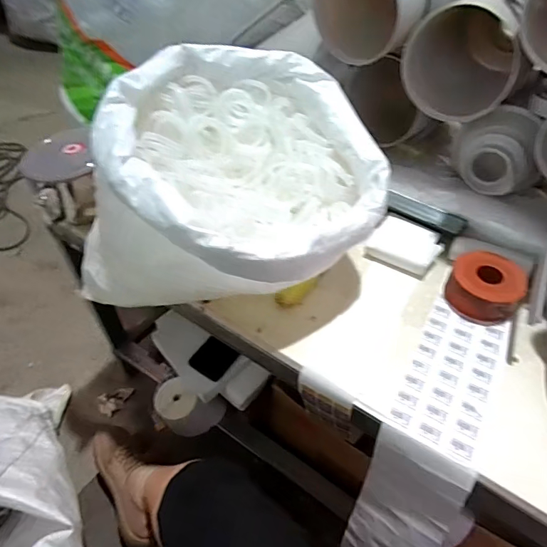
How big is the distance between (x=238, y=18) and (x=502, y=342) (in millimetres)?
714

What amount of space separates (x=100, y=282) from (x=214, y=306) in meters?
0.173

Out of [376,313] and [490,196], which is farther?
[490,196]

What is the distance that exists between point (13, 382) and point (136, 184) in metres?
0.989

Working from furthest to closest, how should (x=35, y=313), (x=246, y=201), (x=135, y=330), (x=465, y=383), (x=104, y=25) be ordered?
(x=35, y=313) → (x=135, y=330) → (x=104, y=25) → (x=246, y=201) → (x=465, y=383)

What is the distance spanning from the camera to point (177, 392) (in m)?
0.881

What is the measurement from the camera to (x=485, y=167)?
0.824 m

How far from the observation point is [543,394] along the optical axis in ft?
1.681

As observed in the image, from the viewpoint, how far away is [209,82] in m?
0.619

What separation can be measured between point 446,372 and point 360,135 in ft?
1.092

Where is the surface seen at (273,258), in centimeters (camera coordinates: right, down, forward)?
(0.0, -1.6, 46.3)

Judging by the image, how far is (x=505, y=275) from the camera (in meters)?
0.596

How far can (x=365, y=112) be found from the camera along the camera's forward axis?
0.825 metres

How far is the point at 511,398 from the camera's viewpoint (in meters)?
0.511

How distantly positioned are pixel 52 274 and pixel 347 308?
124.2 centimetres

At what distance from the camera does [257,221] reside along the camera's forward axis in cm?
57.7

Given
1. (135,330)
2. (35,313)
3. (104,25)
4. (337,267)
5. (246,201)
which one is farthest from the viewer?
(35,313)

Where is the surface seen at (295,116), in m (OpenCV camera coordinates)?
(0.032, -0.227, 0.600)

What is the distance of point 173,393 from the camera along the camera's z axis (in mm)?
878

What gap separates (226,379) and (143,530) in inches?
11.88

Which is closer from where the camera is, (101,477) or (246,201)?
(246,201)

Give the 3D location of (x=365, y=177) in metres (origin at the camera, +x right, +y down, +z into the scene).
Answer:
(0.124, -0.129, 0.559)

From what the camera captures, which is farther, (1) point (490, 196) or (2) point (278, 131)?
(1) point (490, 196)
